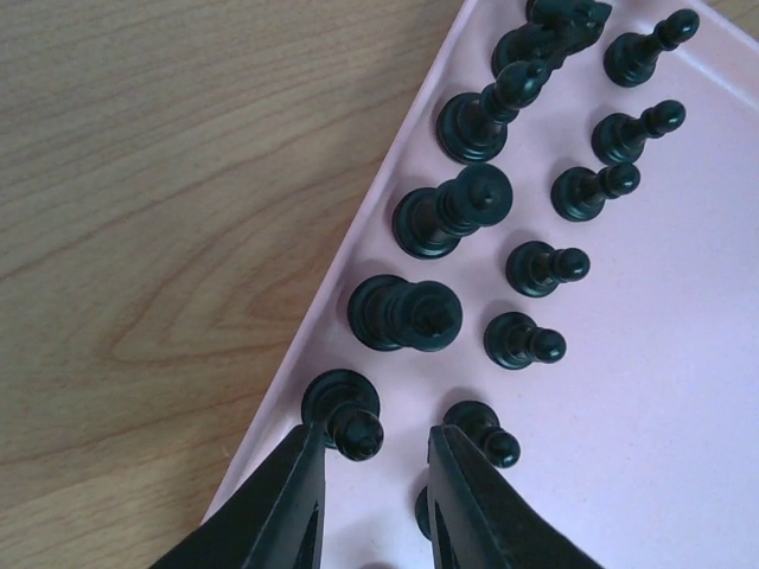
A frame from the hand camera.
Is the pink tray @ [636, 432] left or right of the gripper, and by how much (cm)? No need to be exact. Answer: The horizontal offset in the image from the tool tip to the pink tray @ [636, 432] is 8 cm to the right.
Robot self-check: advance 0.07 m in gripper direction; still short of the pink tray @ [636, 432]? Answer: no
